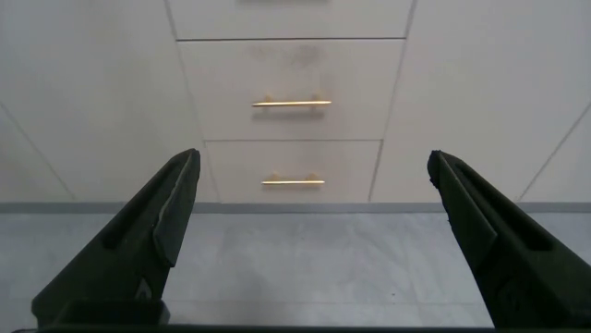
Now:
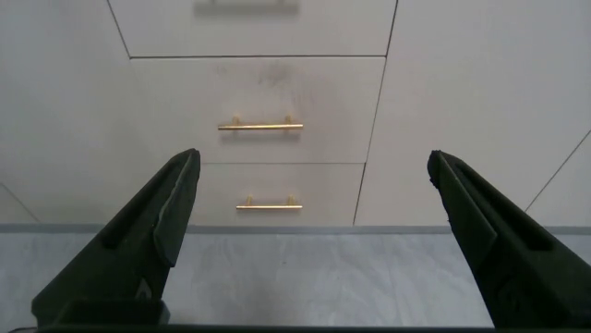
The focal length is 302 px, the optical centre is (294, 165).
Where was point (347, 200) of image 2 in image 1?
[363, 178]
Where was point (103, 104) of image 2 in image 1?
[149, 81]
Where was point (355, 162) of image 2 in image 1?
[372, 139]
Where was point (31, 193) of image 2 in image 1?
[70, 171]
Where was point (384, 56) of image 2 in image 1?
[404, 39]
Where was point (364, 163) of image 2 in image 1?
[381, 139]
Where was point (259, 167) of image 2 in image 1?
[283, 145]
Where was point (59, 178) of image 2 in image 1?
[98, 156]
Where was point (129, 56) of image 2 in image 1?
[176, 39]
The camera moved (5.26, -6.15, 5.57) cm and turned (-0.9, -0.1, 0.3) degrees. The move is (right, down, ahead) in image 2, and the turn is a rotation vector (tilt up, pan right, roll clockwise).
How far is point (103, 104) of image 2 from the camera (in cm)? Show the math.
In image 1: (149, 81)
Lens distortion: small
With the camera's turn undone = (149, 81) rotated by (0.9, 0.1, -0.3) degrees = (149, 77)
Shift in x = 149 - 103 = 46 px
Pixels from centre = 149 - 294 = -145 px
Depth = (focal length * move right - pixels from centre * move ahead) / shift = (302 * 5.26 - (-145) * 5.57) / 46 = (1588.52 - (-807.65)) / 46 = 2396.17 / 46 = 52.1 cm
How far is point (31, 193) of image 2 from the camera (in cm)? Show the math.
In image 1: (70, 171)
Lens distortion: small
With the camera's turn undone = (70, 171) rotated by (0.9, 0.1, -0.3) degrees = (71, 167)
Shift in x = 71 - 31 = 40 px
Pixels from centre = 71 - 294 = -223 px
Depth = (focal length * move right - pixels from centre * move ahead) / shift = (302 * 5.26 - (-223) * 5.57) / 40 = (1588.52 - (-1242.11)) / 40 = 2830.63 / 40 = 70.8 cm
